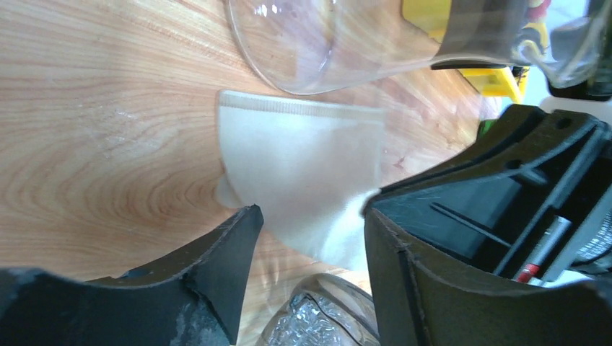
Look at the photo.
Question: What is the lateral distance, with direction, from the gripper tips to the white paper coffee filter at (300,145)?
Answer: 6 millimeters left

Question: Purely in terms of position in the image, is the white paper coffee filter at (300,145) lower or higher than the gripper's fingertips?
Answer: higher

